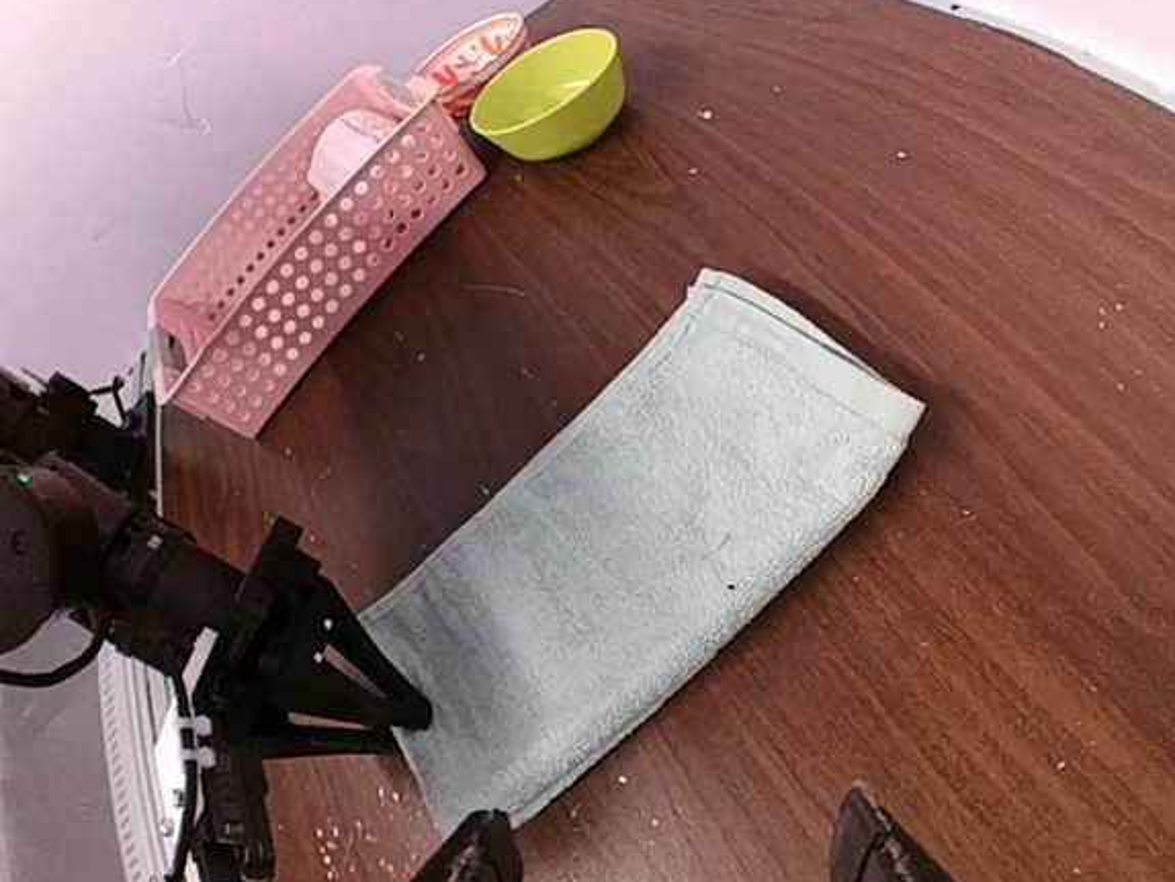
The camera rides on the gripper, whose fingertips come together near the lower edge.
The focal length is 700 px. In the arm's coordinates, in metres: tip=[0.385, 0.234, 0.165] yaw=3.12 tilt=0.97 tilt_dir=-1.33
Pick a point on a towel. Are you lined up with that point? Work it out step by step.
Towel: at (744, 438)
Spot straight below the gripper: (833, 826)
Offset right in the image ≈ -0.018 m
Offset up in the image ≈ 0.150 m
Image right, in the arm's axes = (cos(yaw), sin(yaw)) = (cos(3.12), sin(3.12)) = (-1.000, 0.022)
Image up, in the arm's axes = (-sin(yaw), cos(yaw)) = (-0.022, -1.000)
Move = offset right × image right + offset up × image up = -0.018 × (-1.000, 0.022) + 0.150 × (-0.022, -1.000) = (0.015, -0.150) m
Goal = tip + move = (0.385, 0.234) + (0.015, -0.150) = (0.400, 0.084) m
Distance to move = √(0.015² + (-0.150)²) = 0.151 m
Lined up (within 0.02 m)? 0.151 ≥ 0.02, so no
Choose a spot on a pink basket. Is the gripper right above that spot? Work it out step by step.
Pink basket: at (283, 265)
Spot straight below the gripper: (833, 826)
Offset right in the image ≈ -0.297 m
Offset up in the image ≈ 0.321 m
Image right, in the arm's axes = (cos(yaw), sin(yaw)) = (cos(3.12), sin(3.12)) = (-1.000, 0.022)
Image up, in the arm's axes = (-sin(yaw), cos(yaw)) = (-0.022, -1.000)
Move = offset right × image right + offset up × image up = -0.297 × (-1.000, 0.022) + 0.321 × (-0.022, -1.000) = (0.290, -0.328) m
Goal = tip + move = (0.385, 0.234) + (0.290, -0.328) = (0.675, -0.094) m
Distance to move = √(0.290² + (-0.328)²) = 0.438 m
Lined up (within 0.02 m)? 0.438 ≥ 0.02, so no
